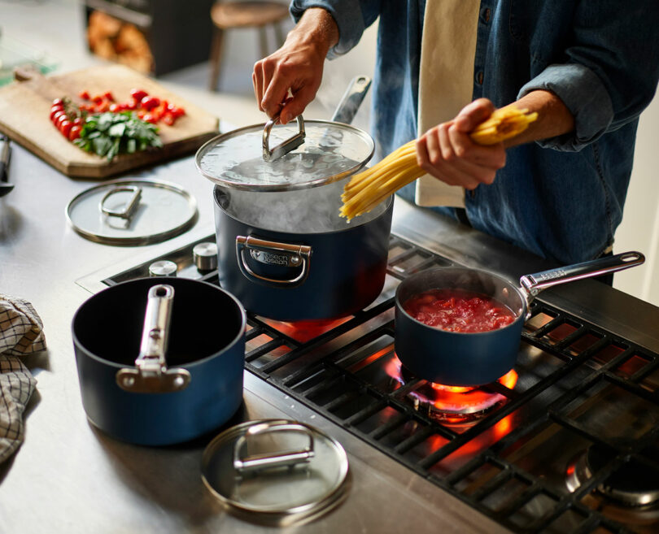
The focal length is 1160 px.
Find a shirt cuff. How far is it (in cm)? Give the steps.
Location: (577, 102)
Edge pixels: (556, 65), (592, 141)
Apparent size = sqrt((592 - 556)**2 + (141 - 65)**2) = 84 px
True size ~ 10.4 cm
Depth = focal length * true size / apparent size = 1160 * 10.4 / 84 = 143.6 cm
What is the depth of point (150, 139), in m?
1.99
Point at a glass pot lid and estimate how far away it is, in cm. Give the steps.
Location: (291, 167)
Edge pixels: (195, 162), (373, 147)
Apparent size = sqrt((373 - 195)**2 + (162 - 147)**2) = 179 px
True size ~ 23.4 cm
Depth = focal length * true size / apparent size = 1160 * 23.4 / 179 = 151.6 cm
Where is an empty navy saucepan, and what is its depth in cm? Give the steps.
Location: (185, 352)
Edge pixels: (78, 370), (244, 352)
Apparent size = sqrt((244 - 78)**2 + (370 - 352)**2) = 167 px
True size ~ 18.9 cm
Depth = focal length * true size / apparent size = 1160 * 18.9 / 167 = 131.3 cm
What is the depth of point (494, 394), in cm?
141.3
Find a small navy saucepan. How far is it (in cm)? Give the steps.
Location: (482, 345)
Edge pixels: (397, 354), (636, 252)
Apparent size = sqrt((636 - 397)**2 + (354 - 252)**2) = 260 px
True size ~ 30.5 cm
Depth = focal length * true size / apparent size = 1160 * 30.5 / 260 = 136.1 cm
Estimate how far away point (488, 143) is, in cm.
129.2
